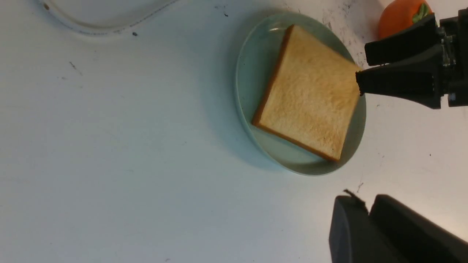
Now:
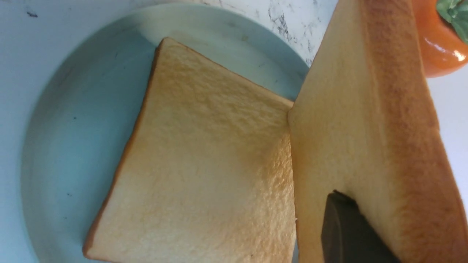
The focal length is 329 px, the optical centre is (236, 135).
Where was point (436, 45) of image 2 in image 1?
hidden
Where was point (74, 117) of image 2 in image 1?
[250, 61]
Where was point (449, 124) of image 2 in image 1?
hidden
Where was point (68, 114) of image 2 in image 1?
[248, 59]
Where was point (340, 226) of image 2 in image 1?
on the gripper
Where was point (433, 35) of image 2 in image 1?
hidden
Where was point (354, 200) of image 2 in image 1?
on the gripper
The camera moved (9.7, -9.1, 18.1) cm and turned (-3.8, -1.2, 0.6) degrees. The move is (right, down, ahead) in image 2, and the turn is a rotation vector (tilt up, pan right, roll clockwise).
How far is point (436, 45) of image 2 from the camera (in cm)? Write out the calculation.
Same point in image 1: hidden, so can't triangulate
Depth ≈ 24.6 cm
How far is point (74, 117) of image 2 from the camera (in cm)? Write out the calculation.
Same point in image 1: (250, 61)
Lens distortion: small
Corrected for the turn = (250, 61) rotated by (3.8, 1.2, -0.6) degrees = (256, 37)
Shift in x = 256 - 74 = 182 px
Pixels from centre = 256 - 236 = 20 px
Depth = (focal length · move right - pixels from centre · move ahead) / shift = (329 · 9.7 - 20 · 18.1) / 182 = (3191.3 - 362) / 182 = 2829.3 / 182 = 15.5 cm
